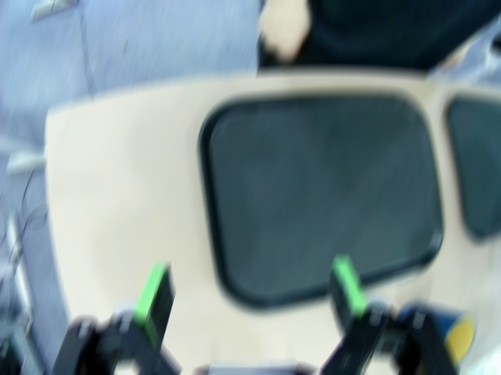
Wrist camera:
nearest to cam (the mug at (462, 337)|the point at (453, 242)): The mug at (462, 337).
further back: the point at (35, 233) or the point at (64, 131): The point at (35, 233).
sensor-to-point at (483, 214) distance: 39.5 centimetres.
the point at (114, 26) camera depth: 118.8 centimetres.
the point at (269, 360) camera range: 33.8 centimetres.
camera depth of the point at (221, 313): 33.4 centimetres.
